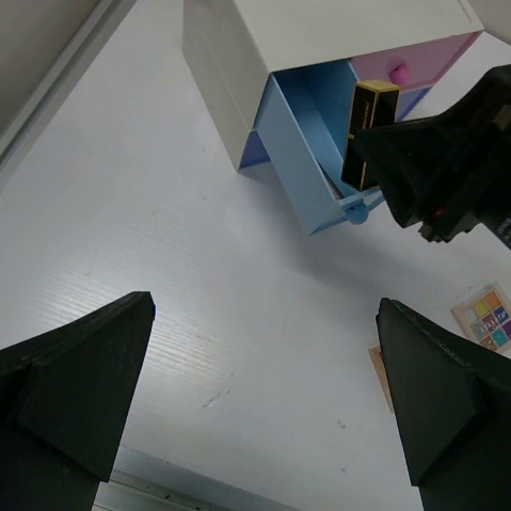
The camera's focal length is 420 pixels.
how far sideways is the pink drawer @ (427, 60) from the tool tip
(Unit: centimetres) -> right: 15
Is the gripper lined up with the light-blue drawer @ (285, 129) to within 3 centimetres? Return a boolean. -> False
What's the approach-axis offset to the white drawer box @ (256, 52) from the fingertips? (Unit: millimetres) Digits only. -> 241
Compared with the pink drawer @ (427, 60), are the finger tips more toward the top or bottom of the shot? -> Bottom
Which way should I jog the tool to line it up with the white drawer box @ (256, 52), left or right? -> left
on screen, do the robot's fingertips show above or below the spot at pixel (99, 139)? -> Below
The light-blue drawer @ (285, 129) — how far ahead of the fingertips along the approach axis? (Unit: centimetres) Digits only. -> 21
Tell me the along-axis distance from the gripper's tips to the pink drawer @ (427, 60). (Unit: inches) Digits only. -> 13
